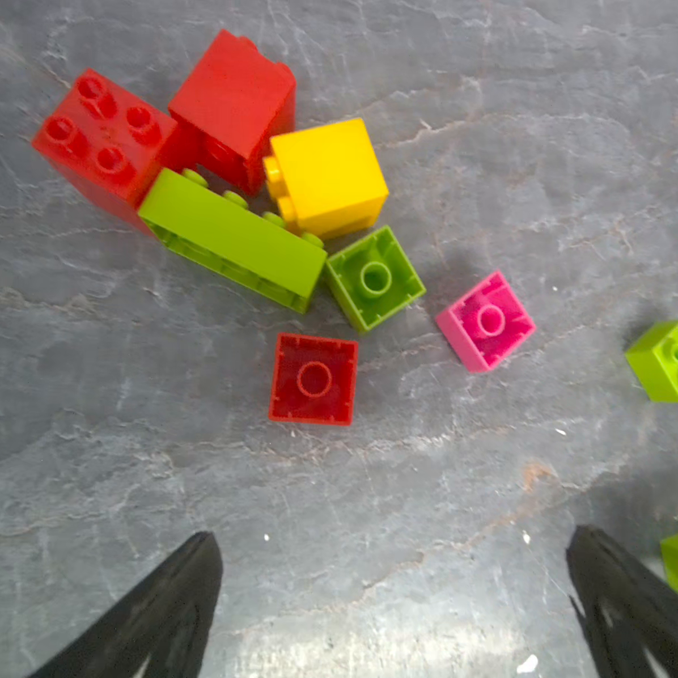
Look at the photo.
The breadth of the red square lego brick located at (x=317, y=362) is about thirty-two millimetres.
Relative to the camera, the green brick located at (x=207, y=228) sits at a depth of one hundred thirty-six millimetres.
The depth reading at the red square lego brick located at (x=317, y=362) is one hundred fifty millimetres.
